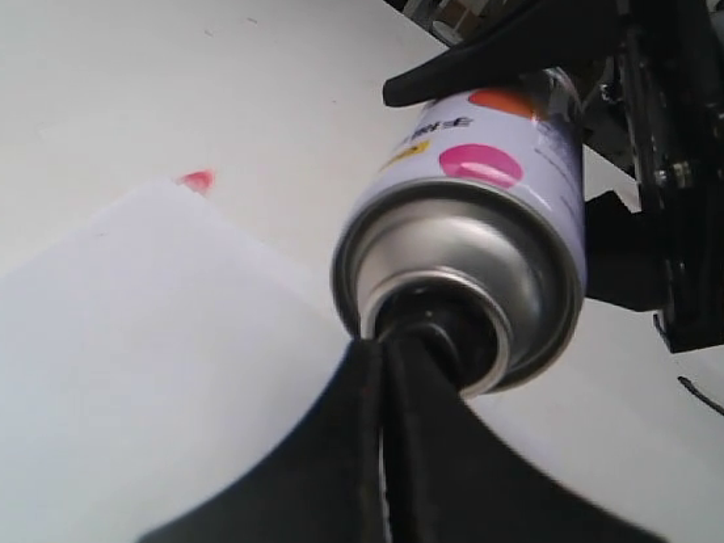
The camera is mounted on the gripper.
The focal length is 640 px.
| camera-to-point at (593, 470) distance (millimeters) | 320 |
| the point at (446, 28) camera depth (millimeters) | 3456 |
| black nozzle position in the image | (459, 327) |
